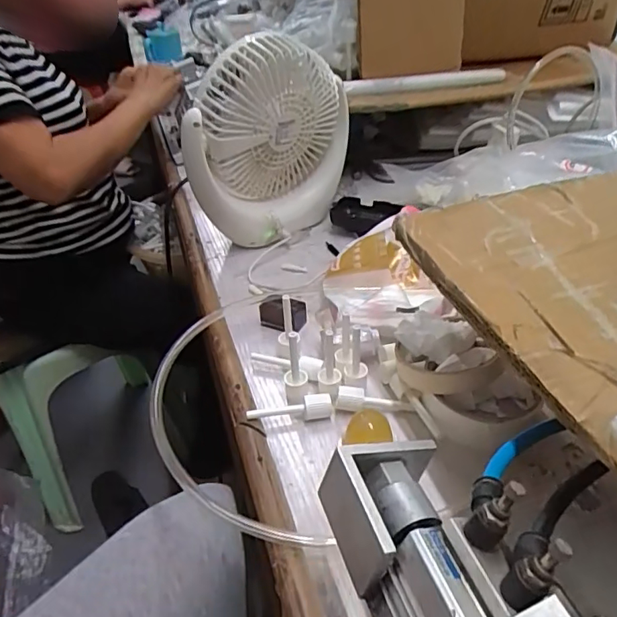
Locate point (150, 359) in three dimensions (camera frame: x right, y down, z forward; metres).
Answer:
(-0.280, 0.090, 0.937)

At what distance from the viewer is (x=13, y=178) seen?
26.82 inches

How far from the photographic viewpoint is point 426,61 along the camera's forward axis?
2.402 feet

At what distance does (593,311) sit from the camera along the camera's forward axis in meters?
0.28

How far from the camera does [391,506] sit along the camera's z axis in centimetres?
26.3

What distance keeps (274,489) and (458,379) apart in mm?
148

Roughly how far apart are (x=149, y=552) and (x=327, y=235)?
0.40 meters

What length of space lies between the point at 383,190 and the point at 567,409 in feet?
1.86

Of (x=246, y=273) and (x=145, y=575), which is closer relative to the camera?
(x=145, y=575)

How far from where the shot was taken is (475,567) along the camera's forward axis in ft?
0.71

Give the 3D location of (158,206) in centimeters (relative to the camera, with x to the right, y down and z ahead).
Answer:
(-28.9, -19.6, 102.0)

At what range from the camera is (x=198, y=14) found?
4.601 feet

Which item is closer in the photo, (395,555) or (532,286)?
(395,555)

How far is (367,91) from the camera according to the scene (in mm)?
670

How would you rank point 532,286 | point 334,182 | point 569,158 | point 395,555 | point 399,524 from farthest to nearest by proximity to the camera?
point 334,182 → point 569,158 → point 532,286 → point 399,524 → point 395,555

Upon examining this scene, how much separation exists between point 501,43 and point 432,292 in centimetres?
48.7

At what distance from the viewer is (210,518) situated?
0.40 meters

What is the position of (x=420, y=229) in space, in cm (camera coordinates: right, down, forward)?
(7.7, -5.4, 36.3)

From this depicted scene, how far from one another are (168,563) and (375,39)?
625 mm

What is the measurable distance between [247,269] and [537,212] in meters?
0.32

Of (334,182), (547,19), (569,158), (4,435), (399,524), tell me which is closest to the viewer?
(399,524)

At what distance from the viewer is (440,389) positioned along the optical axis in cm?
38.0

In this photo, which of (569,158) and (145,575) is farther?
(569,158)
